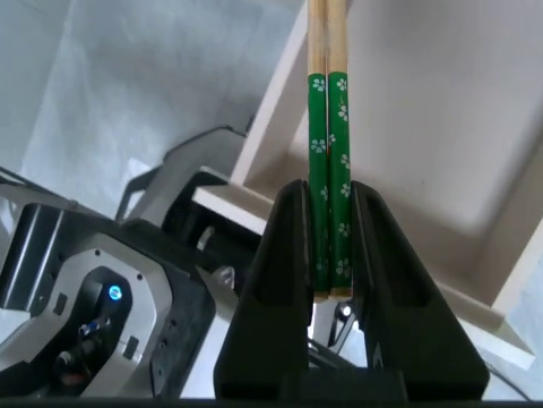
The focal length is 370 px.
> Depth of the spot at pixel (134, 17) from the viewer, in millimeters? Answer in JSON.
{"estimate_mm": 1114}
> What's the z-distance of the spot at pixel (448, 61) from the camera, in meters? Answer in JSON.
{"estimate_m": 0.522}
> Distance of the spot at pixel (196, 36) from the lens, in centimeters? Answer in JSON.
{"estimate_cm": 106.8}
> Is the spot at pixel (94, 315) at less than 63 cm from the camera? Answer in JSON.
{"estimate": true}
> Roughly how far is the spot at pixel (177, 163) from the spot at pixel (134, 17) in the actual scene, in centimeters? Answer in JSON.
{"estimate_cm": 56.7}
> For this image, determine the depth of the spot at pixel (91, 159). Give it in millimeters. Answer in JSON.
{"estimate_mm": 1221}
